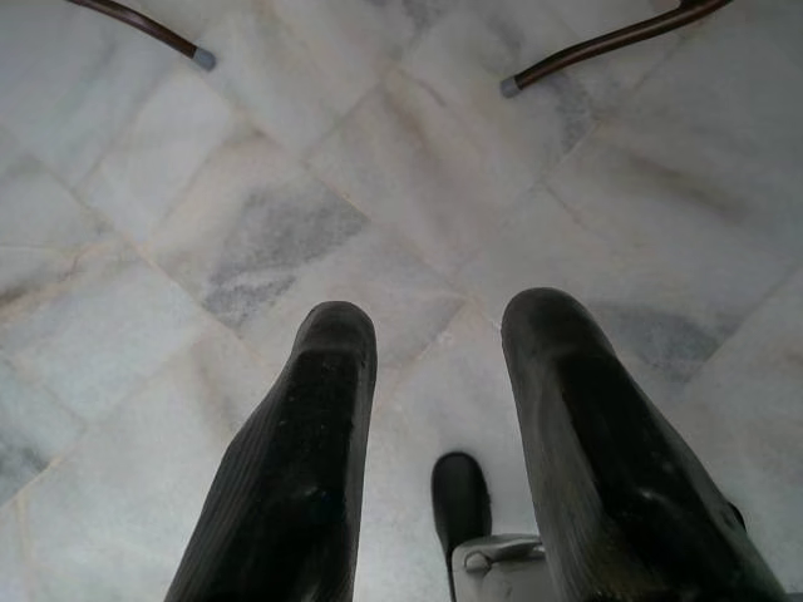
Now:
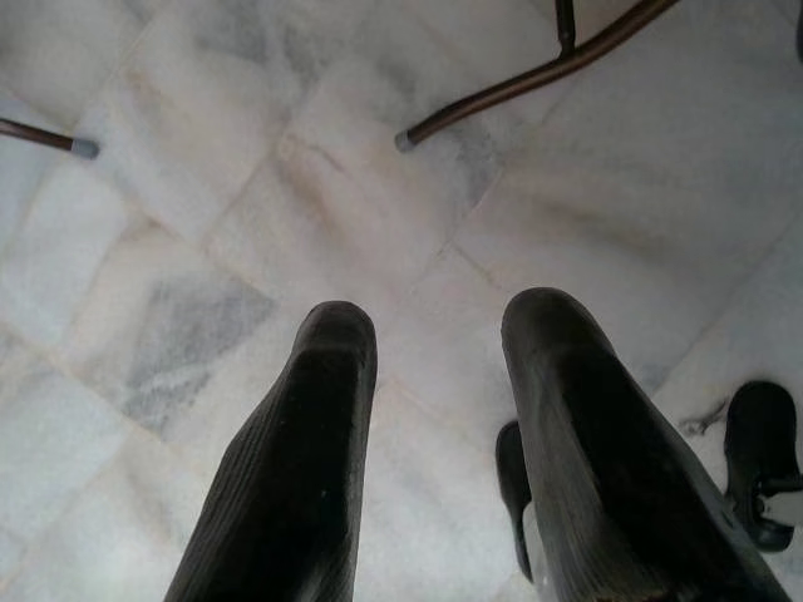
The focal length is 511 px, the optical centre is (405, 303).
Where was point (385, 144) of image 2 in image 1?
[488, 89]
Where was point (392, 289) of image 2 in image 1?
[482, 217]
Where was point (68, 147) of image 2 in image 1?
[191, 53]
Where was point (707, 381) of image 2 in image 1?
[775, 335]
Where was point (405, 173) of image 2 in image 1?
[505, 116]
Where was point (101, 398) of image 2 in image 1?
[182, 290]
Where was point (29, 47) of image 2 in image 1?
out of view
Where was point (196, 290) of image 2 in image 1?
[292, 199]
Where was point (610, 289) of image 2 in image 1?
[688, 240]
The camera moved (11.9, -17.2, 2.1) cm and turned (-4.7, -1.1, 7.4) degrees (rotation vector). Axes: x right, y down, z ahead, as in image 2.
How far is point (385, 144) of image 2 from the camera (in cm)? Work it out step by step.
In image 1: (488, 89)
Lens distortion: small
Corrected for the turn = (488, 89) rotated by (4.7, 1.1, -7.4) degrees = (469, 27)
Parallax in y = 27 − 144 = -117 px
Pixels from centre = 27 − 303 = -276 px
Depth = (focal length × move down − pixels from centre × move ahead) ÷ parallax = (511 × (-17.2) − (-276) × 2.1) ÷ (-117) = (-8789.2 − (-579.6)) ÷ (-117) = -8209.6 ÷ (-117) = 70.2 cm
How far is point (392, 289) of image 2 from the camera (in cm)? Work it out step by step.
In image 1: (482, 217)
Lens distortion: small
Corrected for the turn = (482, 217) rotated by (4.7, 1.1, -7.4) degrees = (479, 163)
Parallax in y = 163 − 289 = -126 px
Pixels from centre = 163 − 303 = -140 px
Depth = (focal length × move down − pixels from centre × move ahead) ÷ parallax = (511 × (-17.2) − (-140) × 2.1) ÷ (-126) = (-8789.2 − (-294)) ÷ (-126) = -8495.2 ÷ (-126) = 67.4 cm
